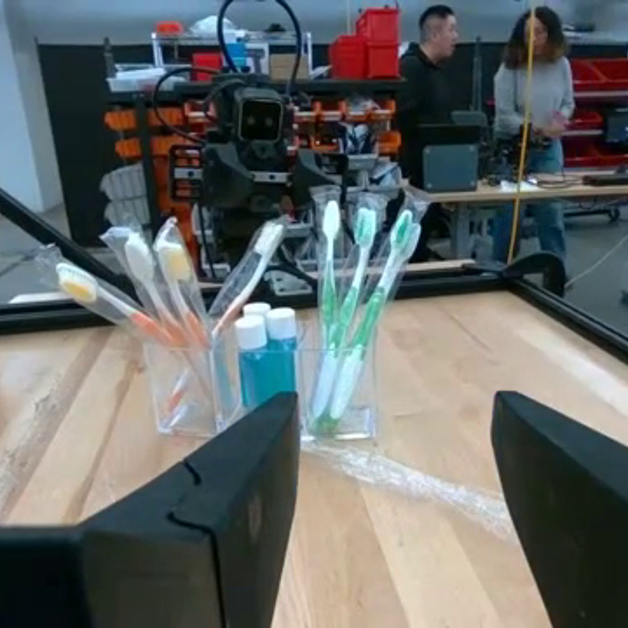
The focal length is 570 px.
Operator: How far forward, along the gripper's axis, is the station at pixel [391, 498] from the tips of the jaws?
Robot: 0.210 meters along the approach axis.
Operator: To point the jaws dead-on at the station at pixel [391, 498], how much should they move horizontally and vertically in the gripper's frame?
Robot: Go 0.022 meters right and 0.185 meters down.
